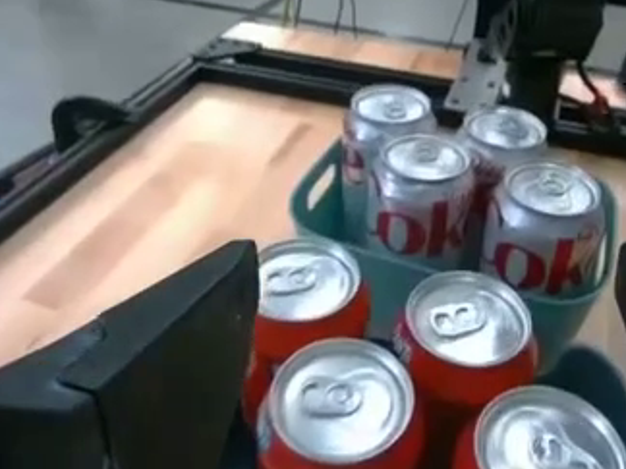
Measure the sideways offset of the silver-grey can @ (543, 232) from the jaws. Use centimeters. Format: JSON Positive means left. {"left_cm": -7.5}
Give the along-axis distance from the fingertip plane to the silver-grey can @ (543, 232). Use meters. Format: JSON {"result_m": 0.206}
